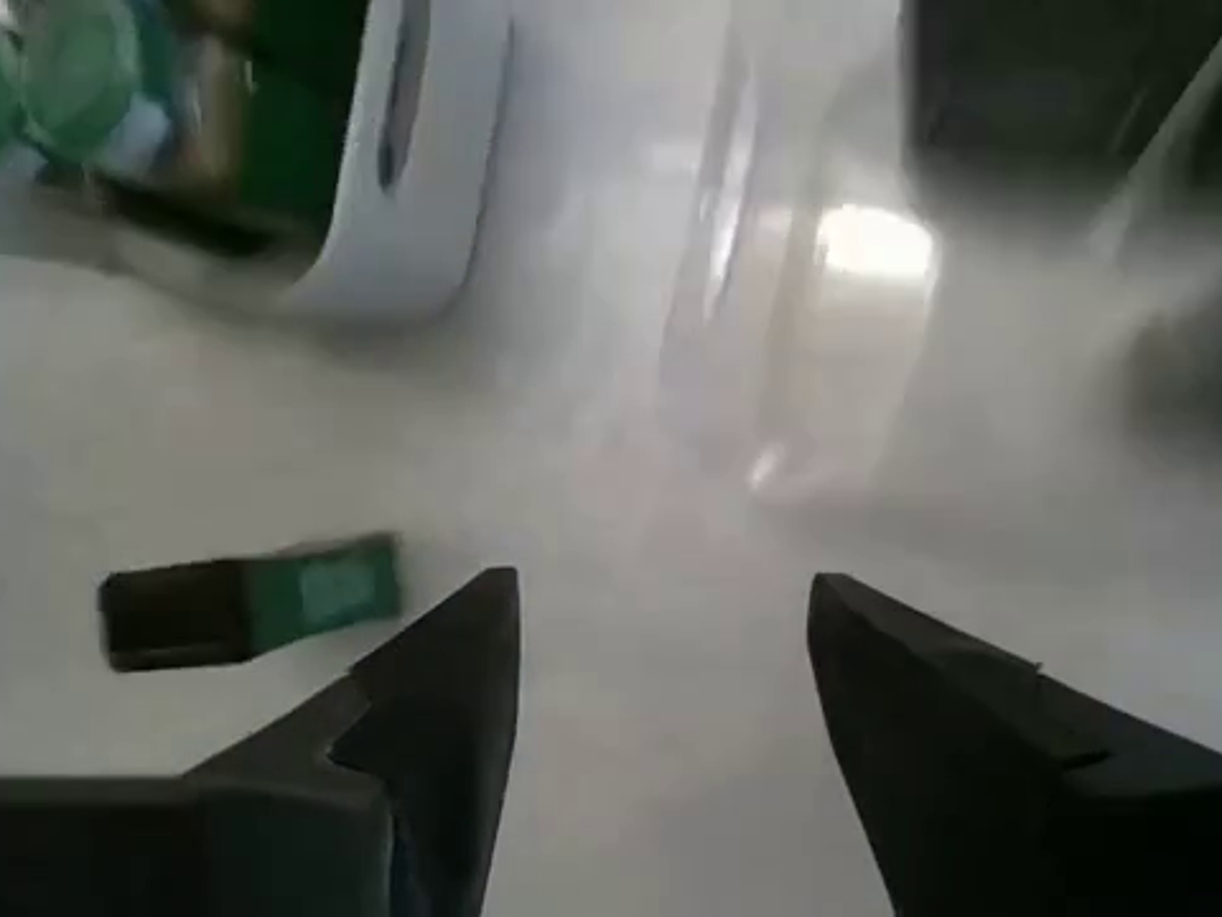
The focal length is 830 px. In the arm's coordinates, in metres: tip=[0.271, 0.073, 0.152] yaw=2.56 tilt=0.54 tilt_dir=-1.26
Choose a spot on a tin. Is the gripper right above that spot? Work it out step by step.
Tin: at (248, 607)
Going straight down, the gripper lands at: (835, 509)
Offset right in the picture ~ -0.155 m
Offset up in the picture ~ -0.028 m
Picture right, in the arm's axes = (cos(yaw), sin(yaw)) = (cos(2.56), sin(2.56)) = (-0.836, 0.549)
Picture up, in the arm's axes = (-sin(yaw), cos(yaw)) = (-0.549, -0.836)
Move = offset right * picture right + offset up * picture up = -0.155 * (-0.836, 0.549) + (-0.028) * (-0.549, -0.836) = (0.145, -0.062) m
New position = tip + move = (0.271, 0.073) + (0.145, -0.062) = (0.416, 0.011) m
Distance to move = sqrt(0.145**2 + (-0.062)**2) = 0.158 m
Lined up (within 0.02 m)? 0.158 >= 0.02, so no
